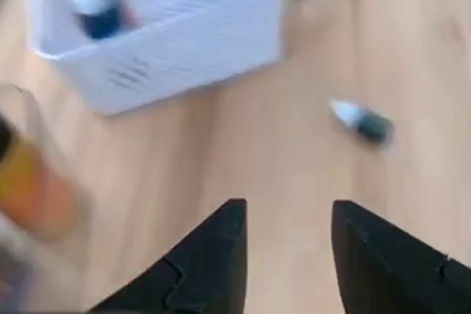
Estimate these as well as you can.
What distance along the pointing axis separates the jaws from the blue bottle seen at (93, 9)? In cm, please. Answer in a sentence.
In the gripper's forward direction, the gap from the tips to the blue bottle seen at (93, 9) measures 26.6 centimetres.

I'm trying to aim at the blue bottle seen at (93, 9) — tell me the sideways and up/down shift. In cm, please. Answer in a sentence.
The horizontal and vertical correction to target the blue bottle seen at (93, 9) is 12.6 centimetres left and 2.8 centimetres up.

